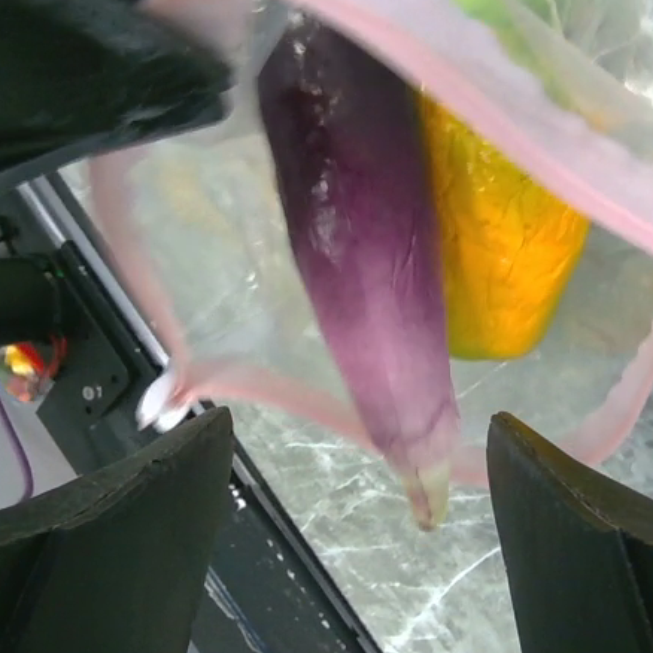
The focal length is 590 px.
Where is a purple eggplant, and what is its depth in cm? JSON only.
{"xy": [340, 115], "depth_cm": 14.5}
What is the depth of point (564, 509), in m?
0.085
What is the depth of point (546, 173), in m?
0.107
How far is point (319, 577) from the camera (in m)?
0.381
